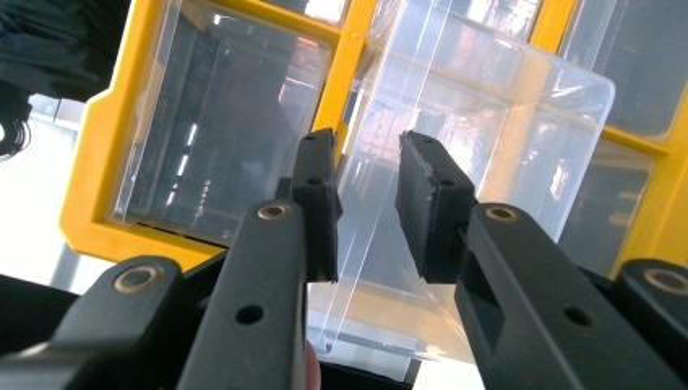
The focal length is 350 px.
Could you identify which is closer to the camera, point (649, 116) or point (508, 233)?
point (508, 233)

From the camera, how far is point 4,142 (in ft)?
4.41

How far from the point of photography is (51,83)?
131.1 cm

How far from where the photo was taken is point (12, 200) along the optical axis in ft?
4.96

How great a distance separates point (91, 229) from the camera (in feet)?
0.52

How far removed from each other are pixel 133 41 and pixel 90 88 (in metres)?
1.48

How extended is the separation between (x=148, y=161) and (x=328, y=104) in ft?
0.30

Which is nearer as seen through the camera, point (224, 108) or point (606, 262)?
point (224, 108)

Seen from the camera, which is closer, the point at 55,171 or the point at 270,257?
the point at 270,257

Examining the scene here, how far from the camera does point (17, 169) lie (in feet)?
4.94

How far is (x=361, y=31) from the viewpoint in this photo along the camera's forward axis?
0.17 metres

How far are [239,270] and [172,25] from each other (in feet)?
0.47

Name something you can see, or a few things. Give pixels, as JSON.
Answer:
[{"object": "clear plastic drawer", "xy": [485, 163]}]

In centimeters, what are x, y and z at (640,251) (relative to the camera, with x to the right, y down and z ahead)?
(16.3, 3.1, 19.2)

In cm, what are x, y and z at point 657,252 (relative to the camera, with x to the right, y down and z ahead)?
(16.9, 3.1, 18.7)

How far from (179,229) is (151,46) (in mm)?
86

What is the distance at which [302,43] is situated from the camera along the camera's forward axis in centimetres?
17.5

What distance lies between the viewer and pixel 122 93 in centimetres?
15.5
